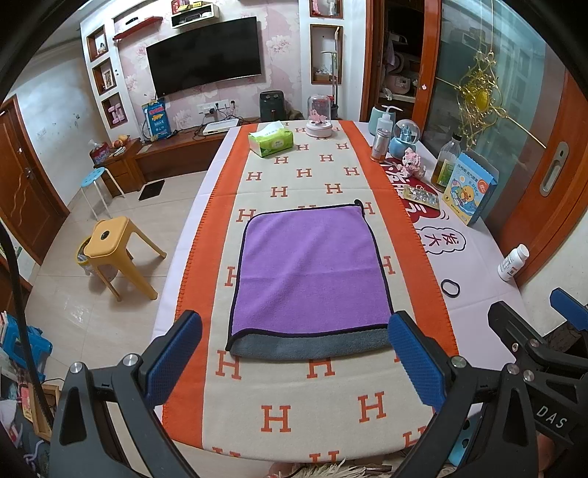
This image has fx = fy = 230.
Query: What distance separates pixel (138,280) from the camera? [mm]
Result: 1108
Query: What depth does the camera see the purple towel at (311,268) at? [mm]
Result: 438
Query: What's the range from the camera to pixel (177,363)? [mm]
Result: 80
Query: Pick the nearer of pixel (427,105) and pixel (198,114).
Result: pixel (427,105)
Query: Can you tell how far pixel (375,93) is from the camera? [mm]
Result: 1327
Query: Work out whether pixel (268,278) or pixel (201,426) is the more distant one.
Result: pixel (268,278)
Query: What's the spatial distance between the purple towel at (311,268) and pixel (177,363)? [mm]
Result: 368
